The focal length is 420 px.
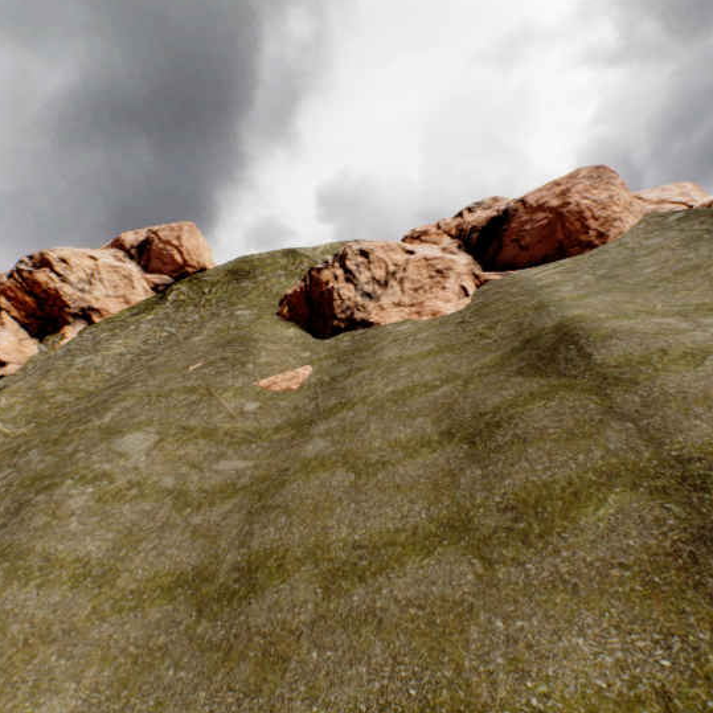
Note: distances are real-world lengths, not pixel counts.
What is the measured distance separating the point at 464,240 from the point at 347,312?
388 inches

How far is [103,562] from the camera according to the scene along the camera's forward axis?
11.5 metres

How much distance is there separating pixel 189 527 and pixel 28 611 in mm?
3758

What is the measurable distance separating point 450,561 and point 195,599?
578 centimetres

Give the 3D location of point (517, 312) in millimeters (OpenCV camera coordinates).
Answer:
(6154, -1701, 16135)

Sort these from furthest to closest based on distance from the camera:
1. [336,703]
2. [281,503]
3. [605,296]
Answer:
[605,296] → [281,503] → [336,703]

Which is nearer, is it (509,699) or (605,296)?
(509,699)

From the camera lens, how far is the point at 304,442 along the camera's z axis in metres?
13.9

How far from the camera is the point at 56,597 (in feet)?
34.6

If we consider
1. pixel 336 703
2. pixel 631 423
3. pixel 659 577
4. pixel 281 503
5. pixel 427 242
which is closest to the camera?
pixel 659 577

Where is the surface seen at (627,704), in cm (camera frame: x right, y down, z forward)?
(288, 369, 474)

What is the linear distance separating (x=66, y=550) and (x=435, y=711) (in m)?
11.2

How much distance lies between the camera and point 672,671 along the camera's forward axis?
4780 millimetres

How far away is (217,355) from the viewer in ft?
84.2

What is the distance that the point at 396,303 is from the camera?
1024 inches

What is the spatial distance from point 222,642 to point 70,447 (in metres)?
14.2

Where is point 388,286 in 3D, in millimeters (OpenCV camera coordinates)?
(2075, -4679, 27712)

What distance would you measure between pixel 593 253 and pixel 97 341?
4086 centimetres

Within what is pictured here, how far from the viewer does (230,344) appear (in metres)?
26.8

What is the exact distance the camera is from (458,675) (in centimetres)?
575

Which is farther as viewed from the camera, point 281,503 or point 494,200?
point 494,200

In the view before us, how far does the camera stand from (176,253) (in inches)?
2136

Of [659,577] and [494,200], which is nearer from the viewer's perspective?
[659,577]
